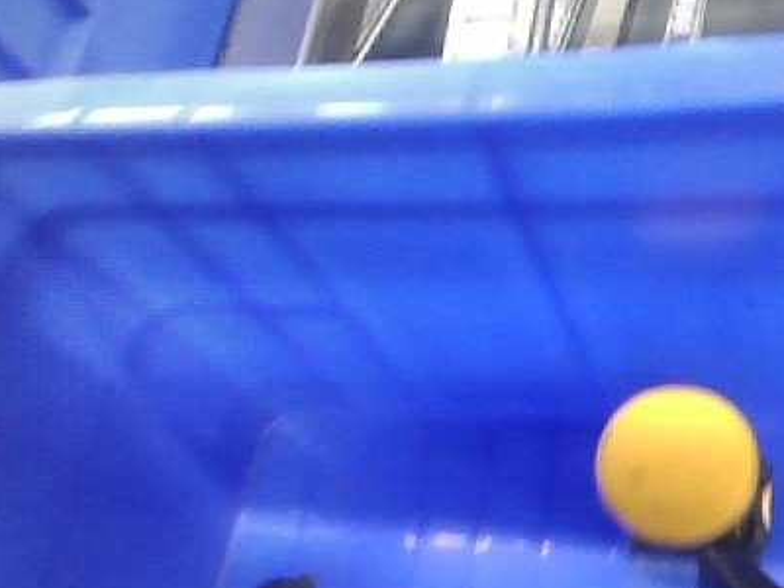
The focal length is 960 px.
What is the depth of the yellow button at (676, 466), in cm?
21.2
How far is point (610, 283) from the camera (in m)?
0.221
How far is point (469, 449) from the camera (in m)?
0.315
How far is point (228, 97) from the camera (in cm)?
19.1
